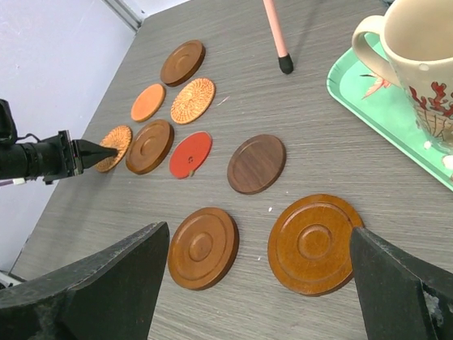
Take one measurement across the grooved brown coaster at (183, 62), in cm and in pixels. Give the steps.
Actual span ~ 10.8 cm
Opposite edges: (162, 81), (203, 45)
Span in pixels = sqrt((203 - 162)**2 + (81 - 45)**2) = 55 px
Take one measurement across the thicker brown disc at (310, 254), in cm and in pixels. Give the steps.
Actual span ~ 10.8 cm
Opposite edges: (303, 293), (323, 194)
Span in pixels = sqrt((323 - 303)**2 + (293 - 194)**2) = 101 px
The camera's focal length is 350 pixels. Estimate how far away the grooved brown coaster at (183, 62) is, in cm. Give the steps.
Depth = focal length * actual span / span in pixels = 350 * 10.8 / 55 = 68.7 cm
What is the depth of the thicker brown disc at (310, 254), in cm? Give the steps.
Depth = focal length * actual span / span in pixels = 350 * 10.8 / 101 = 37.4 cm
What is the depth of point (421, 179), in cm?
34.8
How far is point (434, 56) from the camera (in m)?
0.303
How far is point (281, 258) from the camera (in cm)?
38.2
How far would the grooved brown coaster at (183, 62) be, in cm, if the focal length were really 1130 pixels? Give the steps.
Depth = focal length * actual span / span in pixels = 1130 * 10.8 / 55 = 221.9 cm
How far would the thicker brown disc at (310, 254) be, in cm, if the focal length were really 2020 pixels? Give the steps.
Depth = focal length * actual span / span in pixels = 2020 * 10.8 / 101 = 216.0 cm
